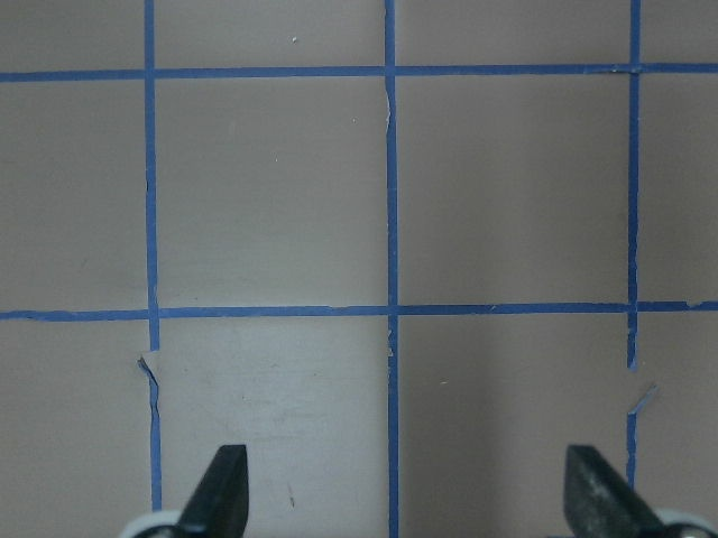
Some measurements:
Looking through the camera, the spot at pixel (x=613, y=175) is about 520mm away.
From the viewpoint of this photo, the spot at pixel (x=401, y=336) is 523mm away.
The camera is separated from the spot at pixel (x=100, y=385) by 524mm.
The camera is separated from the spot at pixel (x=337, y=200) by 519mm.
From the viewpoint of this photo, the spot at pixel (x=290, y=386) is 525mm away.
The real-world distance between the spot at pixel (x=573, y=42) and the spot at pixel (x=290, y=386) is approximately 447mm.
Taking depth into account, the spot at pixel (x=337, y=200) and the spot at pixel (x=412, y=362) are 180mm apart.
